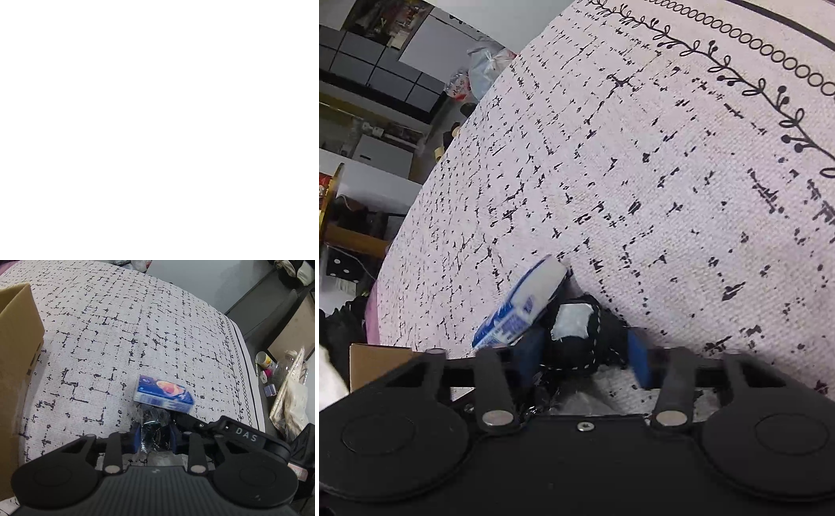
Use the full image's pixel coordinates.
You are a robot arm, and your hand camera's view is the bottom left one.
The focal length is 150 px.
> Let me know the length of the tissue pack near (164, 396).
Somewhere around 7.0 cm.
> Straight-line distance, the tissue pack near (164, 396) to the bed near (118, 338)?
Around 13.0 cm.
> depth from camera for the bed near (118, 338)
About 22.1 cm.
